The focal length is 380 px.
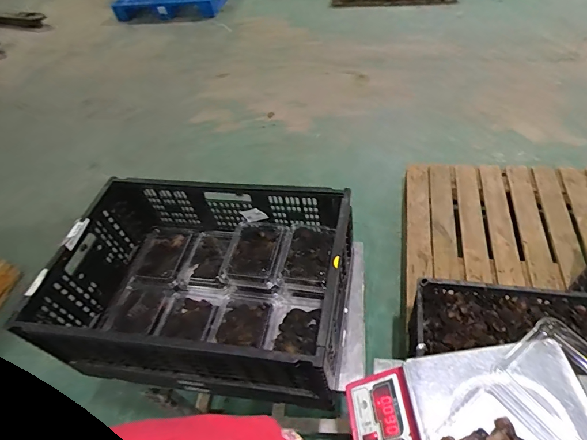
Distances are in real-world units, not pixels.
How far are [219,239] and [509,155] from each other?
1.603m

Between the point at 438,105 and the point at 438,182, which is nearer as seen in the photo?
the point at 438,182

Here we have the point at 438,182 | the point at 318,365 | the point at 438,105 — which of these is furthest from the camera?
the point at 438,105

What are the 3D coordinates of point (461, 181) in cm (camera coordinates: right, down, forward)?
(74.7, -17.3, 163.8)

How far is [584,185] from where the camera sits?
4.971 feet

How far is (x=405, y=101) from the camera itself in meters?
2.165

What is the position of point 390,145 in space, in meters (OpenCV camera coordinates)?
(0.547, -0.420, 2.114)

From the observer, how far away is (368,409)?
537 mm

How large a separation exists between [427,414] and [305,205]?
1.693ft

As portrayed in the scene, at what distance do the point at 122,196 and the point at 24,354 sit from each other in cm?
118.8

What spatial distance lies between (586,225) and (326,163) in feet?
4.302

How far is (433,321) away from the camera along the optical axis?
3.394 ft

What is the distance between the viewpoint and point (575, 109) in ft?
7.039

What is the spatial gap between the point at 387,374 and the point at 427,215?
3.697 feet

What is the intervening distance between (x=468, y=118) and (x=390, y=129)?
1.398 ft

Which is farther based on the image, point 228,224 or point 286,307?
point 228,224

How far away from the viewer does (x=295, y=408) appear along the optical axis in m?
1.191

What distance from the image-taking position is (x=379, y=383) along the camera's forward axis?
0.547 m

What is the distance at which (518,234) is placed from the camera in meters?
1.437

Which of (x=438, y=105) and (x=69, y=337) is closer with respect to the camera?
(x=69, y=337)

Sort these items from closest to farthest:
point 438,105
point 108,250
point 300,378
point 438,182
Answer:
1. point 300,378
2. point 108,250
3. point 438,182
4. point 438,105

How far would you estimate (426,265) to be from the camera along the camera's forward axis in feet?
4.650

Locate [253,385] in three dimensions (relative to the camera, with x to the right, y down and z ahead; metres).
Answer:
(-0.078, 0.328, 0.770)
